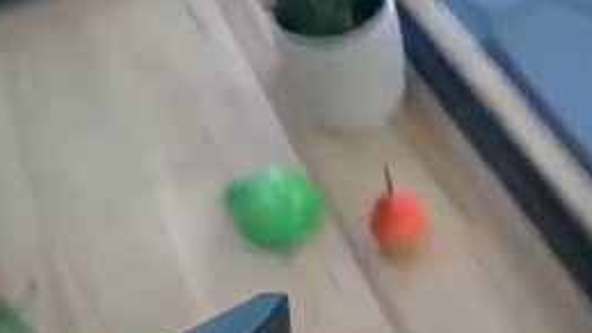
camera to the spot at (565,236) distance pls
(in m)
Maybe 0.381 m.
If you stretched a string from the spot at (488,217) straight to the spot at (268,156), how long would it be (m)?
Just about 0.148 m.
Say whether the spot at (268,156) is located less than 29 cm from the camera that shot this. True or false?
false
